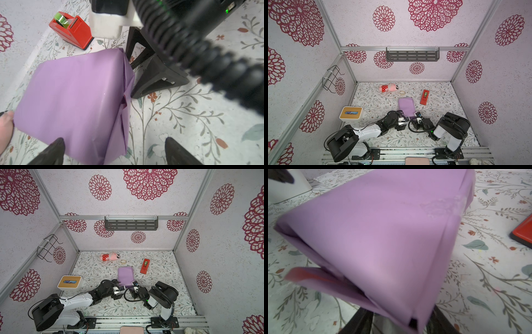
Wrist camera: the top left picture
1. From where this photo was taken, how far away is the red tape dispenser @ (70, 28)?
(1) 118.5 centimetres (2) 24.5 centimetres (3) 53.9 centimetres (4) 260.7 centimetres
(2)
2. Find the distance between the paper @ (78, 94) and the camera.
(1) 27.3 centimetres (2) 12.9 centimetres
(2)
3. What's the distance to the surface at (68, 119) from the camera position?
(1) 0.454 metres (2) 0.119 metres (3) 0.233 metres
(2)
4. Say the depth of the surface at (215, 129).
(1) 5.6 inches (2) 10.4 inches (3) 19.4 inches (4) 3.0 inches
(1)
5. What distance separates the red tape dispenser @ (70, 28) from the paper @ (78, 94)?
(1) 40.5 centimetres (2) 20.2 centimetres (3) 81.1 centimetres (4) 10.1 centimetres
(2)
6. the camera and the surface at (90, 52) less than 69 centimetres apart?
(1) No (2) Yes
(2)
